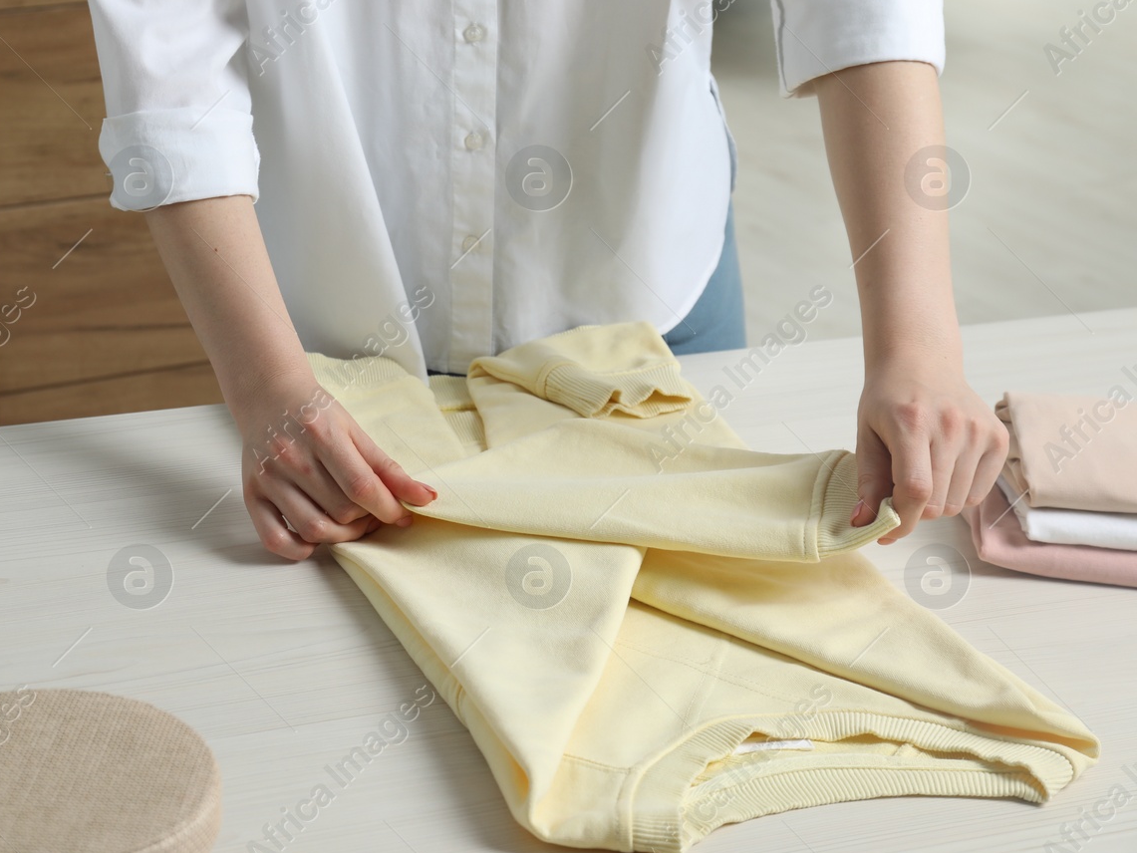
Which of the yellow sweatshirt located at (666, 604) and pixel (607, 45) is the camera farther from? Pixel (607, 45)
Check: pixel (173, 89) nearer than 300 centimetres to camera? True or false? True
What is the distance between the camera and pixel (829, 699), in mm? 1418 millimetres
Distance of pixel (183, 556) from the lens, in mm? 1594 millimetres
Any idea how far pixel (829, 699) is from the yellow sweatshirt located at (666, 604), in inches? 5 inches
